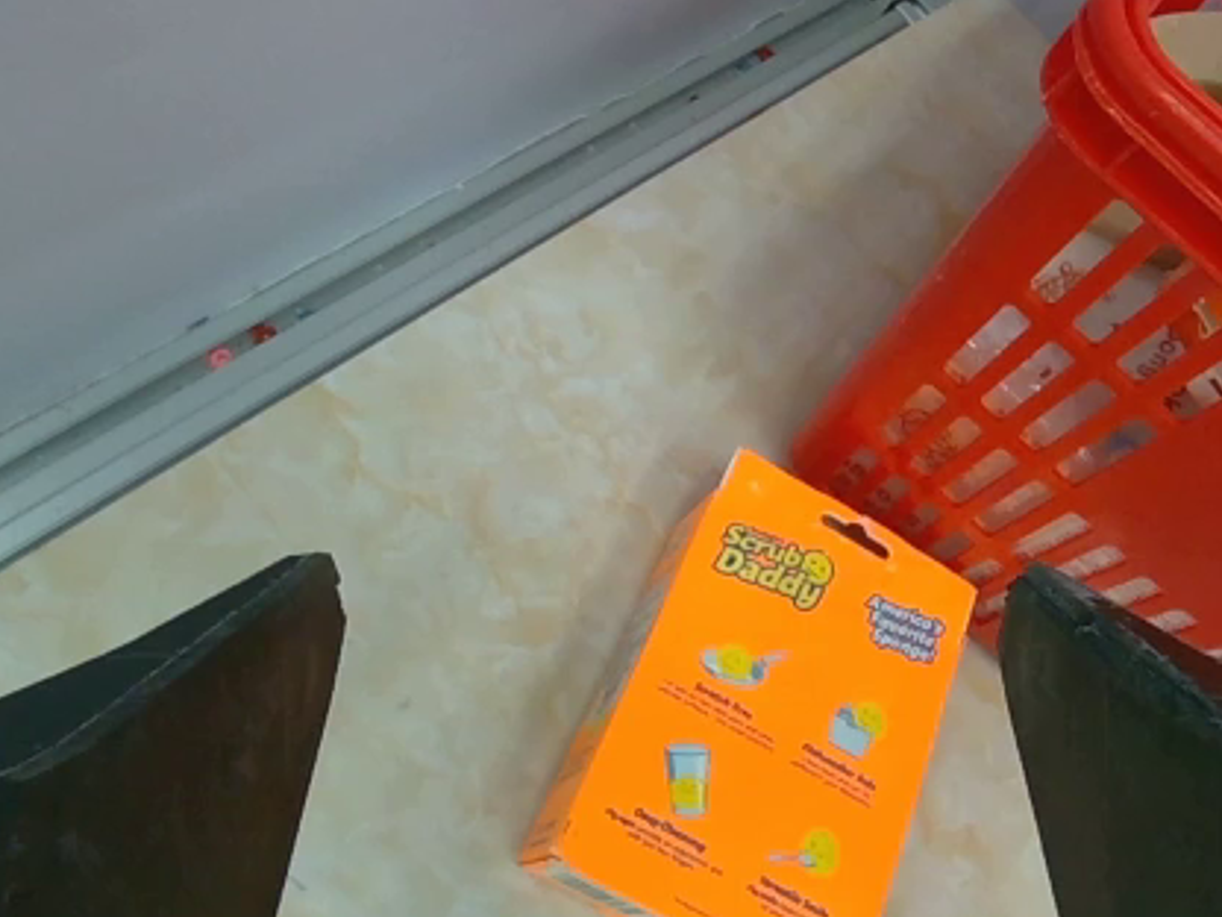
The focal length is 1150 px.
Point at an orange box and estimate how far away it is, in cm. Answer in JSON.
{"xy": [735, 789], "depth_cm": 34.8}
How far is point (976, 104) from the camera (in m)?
0.579
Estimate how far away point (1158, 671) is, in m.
0.102
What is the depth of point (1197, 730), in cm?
9.0
